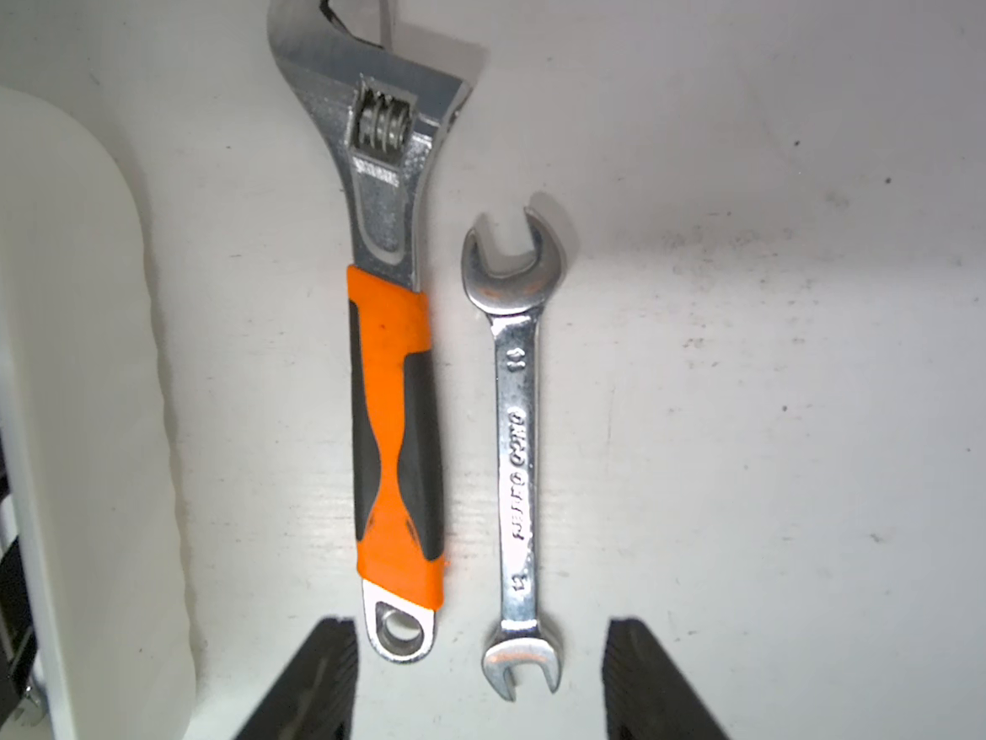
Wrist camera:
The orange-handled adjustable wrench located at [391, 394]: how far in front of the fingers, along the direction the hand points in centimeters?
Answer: 7.6cm
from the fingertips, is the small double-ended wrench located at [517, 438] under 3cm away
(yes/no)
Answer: no
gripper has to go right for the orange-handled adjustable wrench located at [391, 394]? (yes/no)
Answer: no
